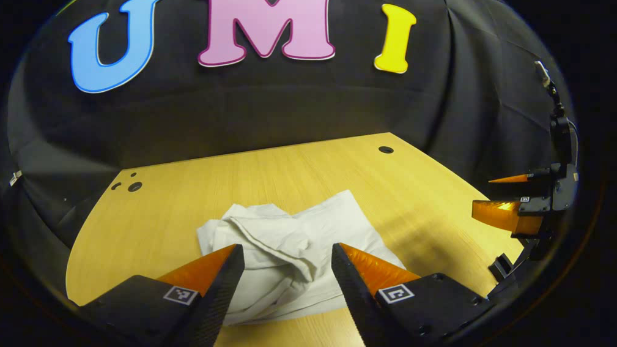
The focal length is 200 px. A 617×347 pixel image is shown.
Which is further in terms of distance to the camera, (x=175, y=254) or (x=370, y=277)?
(x=175, y=254)

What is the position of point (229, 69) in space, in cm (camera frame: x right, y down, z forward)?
(-16.8, -25.5, 34.2)

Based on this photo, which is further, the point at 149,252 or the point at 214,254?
the point at 149,252

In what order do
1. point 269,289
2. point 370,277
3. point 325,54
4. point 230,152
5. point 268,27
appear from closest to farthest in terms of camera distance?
1. point 370,277
2. point 269,289
3. point 268,27
4. point 325,54
5. point 230,152

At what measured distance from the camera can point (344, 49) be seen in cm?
39.1

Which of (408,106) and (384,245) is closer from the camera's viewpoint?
(384,245)

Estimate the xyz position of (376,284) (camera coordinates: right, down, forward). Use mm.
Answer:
(41, 73, 91)

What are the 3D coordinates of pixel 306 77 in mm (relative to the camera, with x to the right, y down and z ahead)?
(1, -260, 418)

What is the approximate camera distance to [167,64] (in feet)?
0.896

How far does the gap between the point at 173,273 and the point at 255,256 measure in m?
0.193

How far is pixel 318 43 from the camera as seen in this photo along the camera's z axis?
0.353 meters

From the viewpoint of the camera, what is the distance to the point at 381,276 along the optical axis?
9.9 cm

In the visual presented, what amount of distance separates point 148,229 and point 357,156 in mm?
597

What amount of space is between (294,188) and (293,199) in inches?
1.67

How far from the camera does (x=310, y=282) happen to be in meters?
0.229

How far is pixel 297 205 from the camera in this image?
1.305ft

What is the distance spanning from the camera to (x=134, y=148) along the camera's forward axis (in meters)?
0.403

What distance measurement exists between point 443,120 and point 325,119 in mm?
517

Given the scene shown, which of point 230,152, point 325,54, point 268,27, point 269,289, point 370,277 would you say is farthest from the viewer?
point 230,152

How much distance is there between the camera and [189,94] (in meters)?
0.353

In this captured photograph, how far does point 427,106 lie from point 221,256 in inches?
32.97

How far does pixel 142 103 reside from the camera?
31.5 centimetres

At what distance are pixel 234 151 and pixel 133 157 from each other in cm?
34.3
